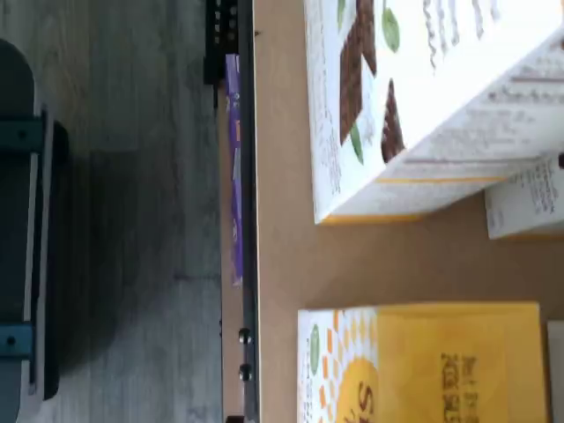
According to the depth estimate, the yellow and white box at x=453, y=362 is 131 millimetres from the camera.
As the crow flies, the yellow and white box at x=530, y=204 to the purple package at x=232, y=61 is 585 millimetres.
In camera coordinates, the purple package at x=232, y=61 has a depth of 757 millimetres.
